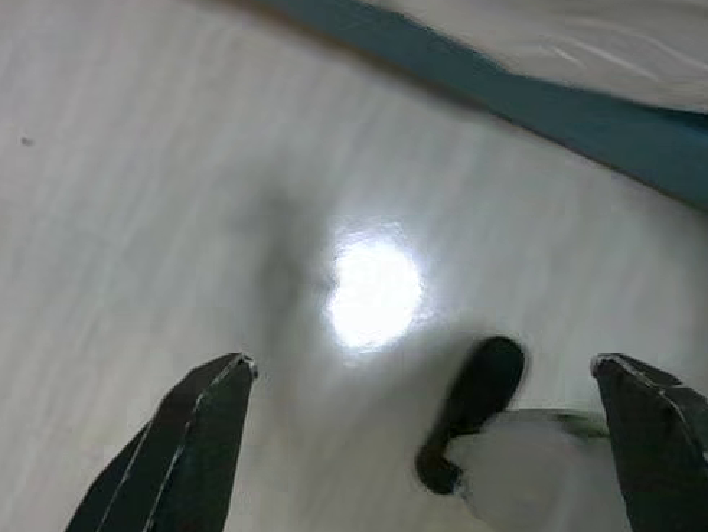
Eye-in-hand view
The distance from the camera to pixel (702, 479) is 7.3 cm.
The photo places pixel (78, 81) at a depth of 64.2 cm.
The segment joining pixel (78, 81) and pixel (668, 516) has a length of 69.3 cm.
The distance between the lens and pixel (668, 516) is 8.1 cm.
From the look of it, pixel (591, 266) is 63.7 cm from the camera.
